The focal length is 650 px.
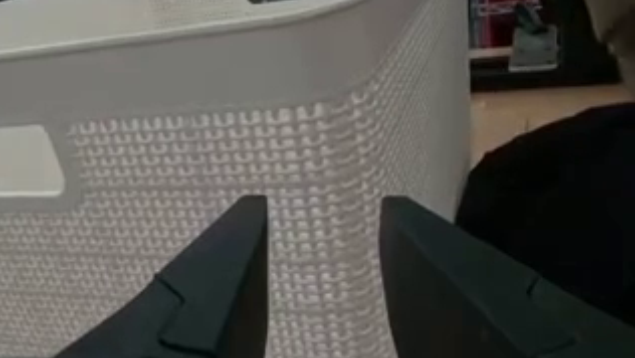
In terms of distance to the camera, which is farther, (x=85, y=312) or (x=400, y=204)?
(x=85, y=312)

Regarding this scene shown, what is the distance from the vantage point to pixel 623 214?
1.107 feet

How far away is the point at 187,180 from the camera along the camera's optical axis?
0.562ft

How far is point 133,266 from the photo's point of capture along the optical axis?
0.639ft

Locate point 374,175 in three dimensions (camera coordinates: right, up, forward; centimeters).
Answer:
(1.5, 0.1, 17.7)

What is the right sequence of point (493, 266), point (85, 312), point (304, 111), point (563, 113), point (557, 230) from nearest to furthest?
point (493, 266)
point (304, 111)
point (85, 312)
point (557, 230)
point (563, 113)

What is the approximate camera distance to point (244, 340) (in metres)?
0.074

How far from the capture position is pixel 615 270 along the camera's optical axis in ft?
1.025

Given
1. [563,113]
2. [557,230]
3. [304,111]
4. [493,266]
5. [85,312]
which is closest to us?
[493,266]

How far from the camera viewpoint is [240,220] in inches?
3.73

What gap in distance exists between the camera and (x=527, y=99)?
0.705 metres

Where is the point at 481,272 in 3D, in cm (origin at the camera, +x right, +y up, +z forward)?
(1.9, -1.1, 8.0)

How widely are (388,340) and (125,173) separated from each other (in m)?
0.092

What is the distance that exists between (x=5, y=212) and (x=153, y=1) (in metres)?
0.369

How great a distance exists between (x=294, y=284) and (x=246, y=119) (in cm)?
5.0

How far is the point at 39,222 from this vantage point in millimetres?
198

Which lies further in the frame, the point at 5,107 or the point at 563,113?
the point at 563,113

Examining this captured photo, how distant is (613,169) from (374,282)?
0.239 meters

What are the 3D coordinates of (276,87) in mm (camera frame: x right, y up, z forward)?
(-10, 22, 151)

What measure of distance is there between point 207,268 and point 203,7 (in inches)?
18.72

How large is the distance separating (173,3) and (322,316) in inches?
16.01

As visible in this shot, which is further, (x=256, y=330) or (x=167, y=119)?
(x=167, y=119)

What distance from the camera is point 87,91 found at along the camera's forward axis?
0.548ft
